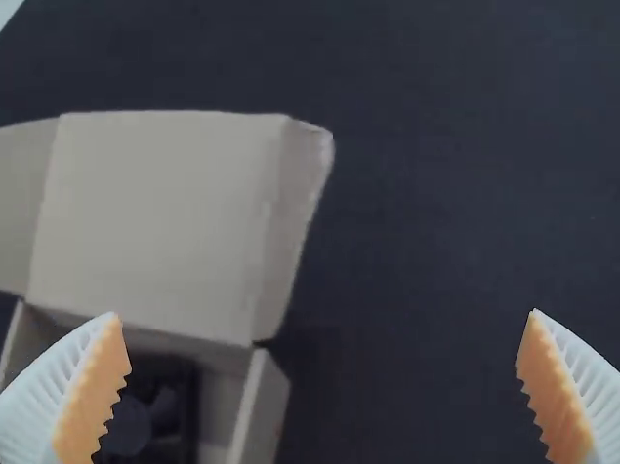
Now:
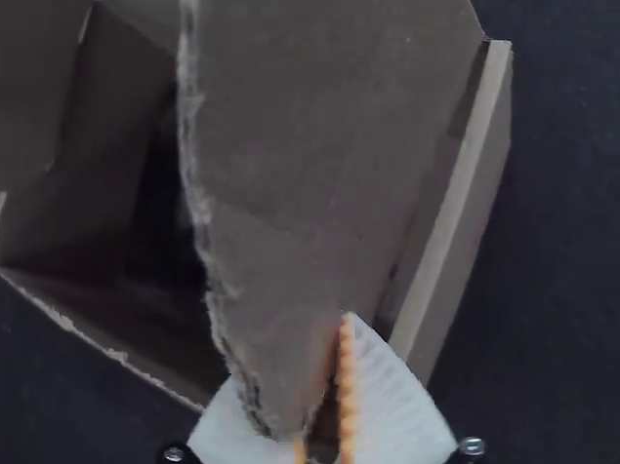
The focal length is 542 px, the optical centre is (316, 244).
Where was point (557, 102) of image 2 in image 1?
[332, 366]
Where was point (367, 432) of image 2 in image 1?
out of view
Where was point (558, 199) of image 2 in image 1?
[332, 431]
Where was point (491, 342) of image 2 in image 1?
out of view
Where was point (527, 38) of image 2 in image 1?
[314, 319]
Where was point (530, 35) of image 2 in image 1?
[316, 316]
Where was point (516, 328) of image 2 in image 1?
out of view
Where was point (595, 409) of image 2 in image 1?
out of view
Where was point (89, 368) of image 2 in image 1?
out of view
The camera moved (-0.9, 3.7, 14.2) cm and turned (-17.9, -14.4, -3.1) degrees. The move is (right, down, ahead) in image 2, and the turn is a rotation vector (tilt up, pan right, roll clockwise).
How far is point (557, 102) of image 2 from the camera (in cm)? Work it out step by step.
Same point in image 1: (332, 366)
Lens distortion: too large to triangulate
Depth ≈ 21.5 cm
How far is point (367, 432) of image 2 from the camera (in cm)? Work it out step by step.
Same point in image 1: out of view, so can't triangulate
Depth ≈ 10.2 cm
